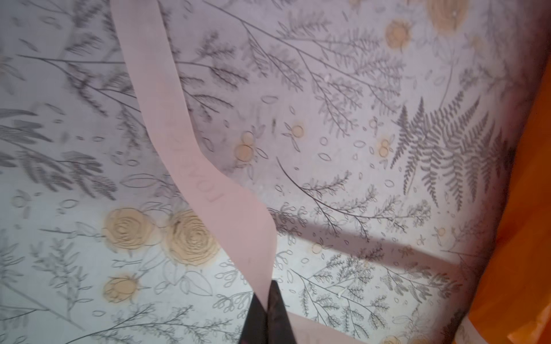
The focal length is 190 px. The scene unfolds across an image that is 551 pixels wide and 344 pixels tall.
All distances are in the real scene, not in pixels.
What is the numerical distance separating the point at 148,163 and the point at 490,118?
0.299m

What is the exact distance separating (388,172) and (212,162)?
146 mm

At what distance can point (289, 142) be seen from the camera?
5.56 inches

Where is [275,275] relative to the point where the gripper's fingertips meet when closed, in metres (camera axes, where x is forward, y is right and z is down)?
(0.060, 0.008, 0.021)

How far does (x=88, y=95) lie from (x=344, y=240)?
0.659 ft

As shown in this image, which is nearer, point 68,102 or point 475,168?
point 68,102

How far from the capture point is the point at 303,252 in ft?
0.515

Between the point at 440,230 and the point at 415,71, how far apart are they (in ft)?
0.466

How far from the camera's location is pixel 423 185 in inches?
6.94

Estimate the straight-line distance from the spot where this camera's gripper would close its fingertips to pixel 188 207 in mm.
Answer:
73

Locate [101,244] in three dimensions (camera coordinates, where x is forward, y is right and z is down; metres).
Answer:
(0.122, -0.105, 0.038)

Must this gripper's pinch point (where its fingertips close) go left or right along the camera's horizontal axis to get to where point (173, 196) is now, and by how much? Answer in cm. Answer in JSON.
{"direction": "left", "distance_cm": 6.2}

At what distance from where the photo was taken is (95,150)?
11.4 centimetres

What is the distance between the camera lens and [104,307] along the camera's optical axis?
0.419ft

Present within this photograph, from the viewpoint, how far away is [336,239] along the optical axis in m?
0.163

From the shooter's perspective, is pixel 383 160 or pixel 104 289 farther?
pixel 383 160

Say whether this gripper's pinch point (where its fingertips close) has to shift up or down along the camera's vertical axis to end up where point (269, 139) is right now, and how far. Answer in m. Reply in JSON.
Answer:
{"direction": "up", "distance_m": 0.078}

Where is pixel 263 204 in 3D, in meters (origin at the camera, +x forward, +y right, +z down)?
(0.143, -0.003, 0.017)

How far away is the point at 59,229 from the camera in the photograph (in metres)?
0.116

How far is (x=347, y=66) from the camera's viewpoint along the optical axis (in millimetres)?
144

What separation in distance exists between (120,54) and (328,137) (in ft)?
0.464

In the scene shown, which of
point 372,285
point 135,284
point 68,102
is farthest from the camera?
point 372,285

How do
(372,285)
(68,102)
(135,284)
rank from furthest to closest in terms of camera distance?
(372,285)
(135,284)
(68,102)

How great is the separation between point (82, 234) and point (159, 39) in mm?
121

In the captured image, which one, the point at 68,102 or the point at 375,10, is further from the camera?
the point at 375,10

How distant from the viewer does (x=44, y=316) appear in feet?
0.393

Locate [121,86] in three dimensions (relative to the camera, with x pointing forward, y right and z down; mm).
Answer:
(113, -85, -52)
